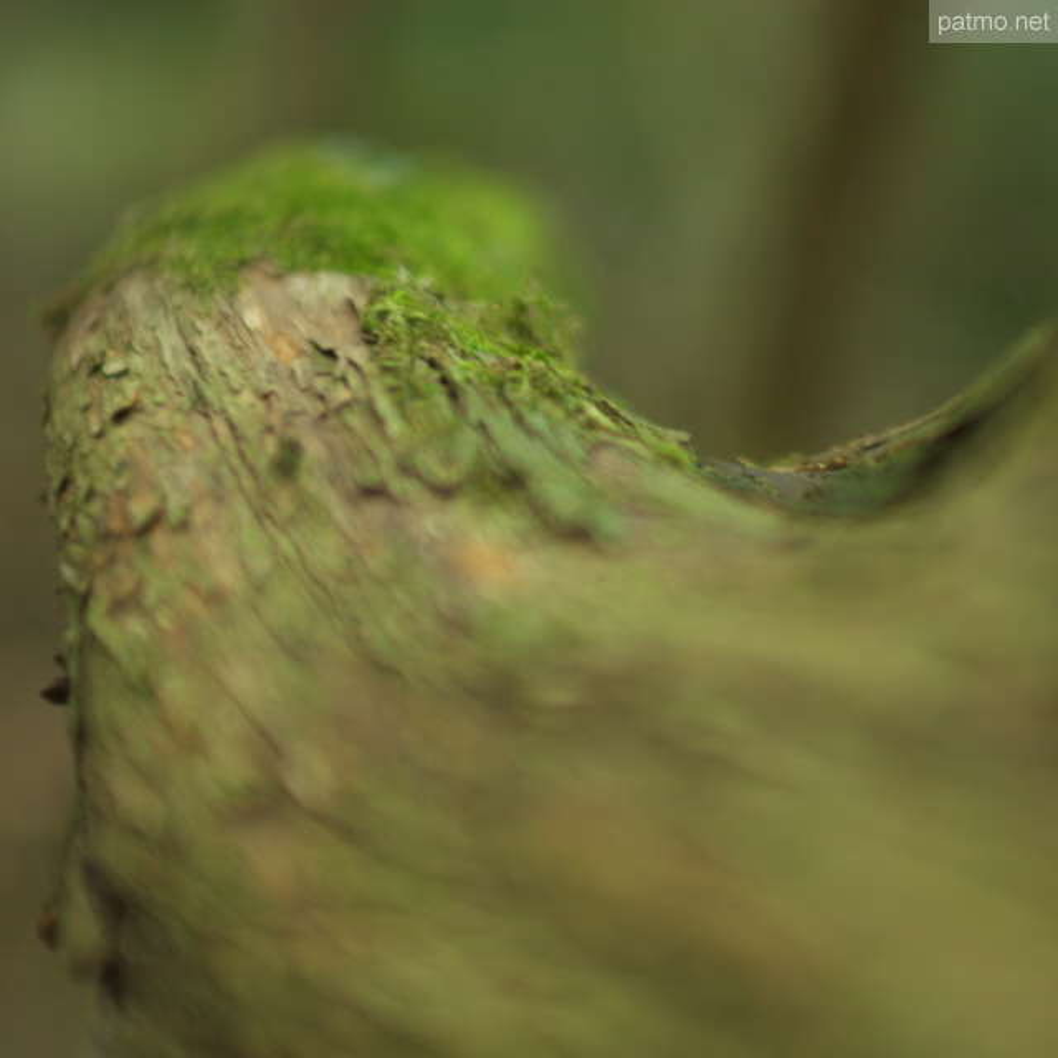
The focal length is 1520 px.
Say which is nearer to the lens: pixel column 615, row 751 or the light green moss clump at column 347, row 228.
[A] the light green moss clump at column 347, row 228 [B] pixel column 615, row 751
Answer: B
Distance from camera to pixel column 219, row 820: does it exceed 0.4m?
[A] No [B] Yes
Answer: A
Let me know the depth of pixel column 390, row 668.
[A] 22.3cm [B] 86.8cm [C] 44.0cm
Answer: A
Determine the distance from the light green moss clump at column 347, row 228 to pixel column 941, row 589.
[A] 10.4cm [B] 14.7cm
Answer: B
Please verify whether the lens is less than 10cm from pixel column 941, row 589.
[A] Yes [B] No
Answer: B
